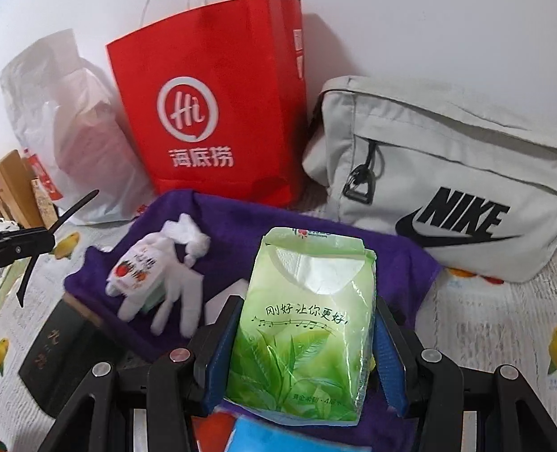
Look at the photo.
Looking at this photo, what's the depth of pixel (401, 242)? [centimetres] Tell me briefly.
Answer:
Pixel (401, 242) has a depth from the camera of 26.0 centimetres.
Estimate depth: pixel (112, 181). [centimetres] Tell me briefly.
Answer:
Pixel (112, 181) is at a depth of 36.5 centimetres.
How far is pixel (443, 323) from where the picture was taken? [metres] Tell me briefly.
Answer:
The estimated depth of pixel (443, 323) from the camera is 0.222 metres.
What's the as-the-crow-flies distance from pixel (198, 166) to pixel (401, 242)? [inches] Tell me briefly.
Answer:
Going straight from pixel (198, 166) to pixel (401, 242) covers 10.4 inches.
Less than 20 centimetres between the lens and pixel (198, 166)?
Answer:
No.
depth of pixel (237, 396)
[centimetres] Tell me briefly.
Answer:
Pixel (237, 396) has a depth from the camera of 8.5 centimetres.
